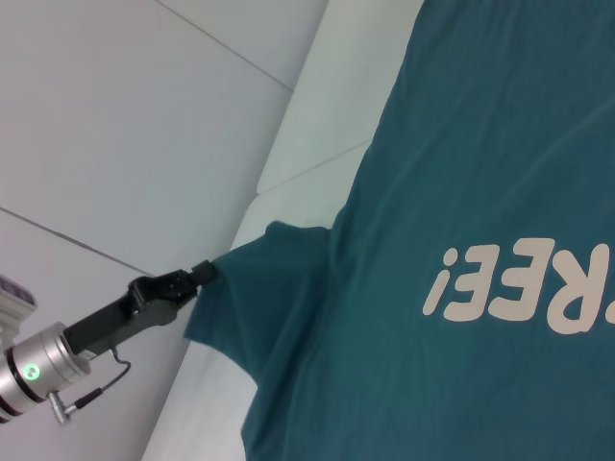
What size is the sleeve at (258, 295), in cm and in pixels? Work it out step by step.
Physical size ≈ 15.5 cm
Edges: (225, 354), (298, 228)
Size in pixels = √((298 − 225)² + (354 − 228)²) = 146 px
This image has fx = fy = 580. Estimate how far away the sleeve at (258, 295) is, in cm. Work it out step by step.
Distance = focal length × physical size ÷ size in pixels = 580 × 15.5 ÷ 146 = 61.6 cm
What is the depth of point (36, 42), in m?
0.799
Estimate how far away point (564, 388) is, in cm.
29.3
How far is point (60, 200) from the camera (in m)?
0.801
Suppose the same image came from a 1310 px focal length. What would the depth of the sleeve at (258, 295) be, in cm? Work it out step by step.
Distance = focal length × physical size ÷ size in pixels = 1310 × 15.5 ÷ 146 = 139.1 cm
